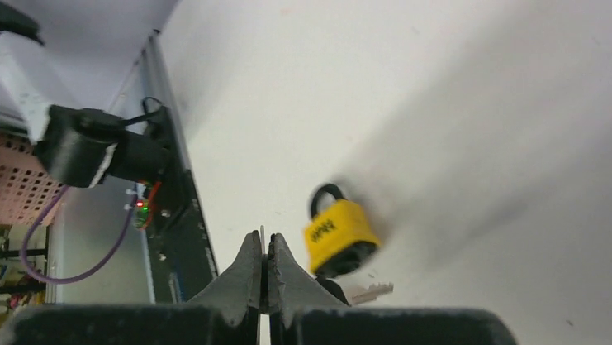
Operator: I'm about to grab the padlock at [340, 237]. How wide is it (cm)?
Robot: 4.4cm
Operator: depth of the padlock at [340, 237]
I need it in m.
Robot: It's about 0.227m away.
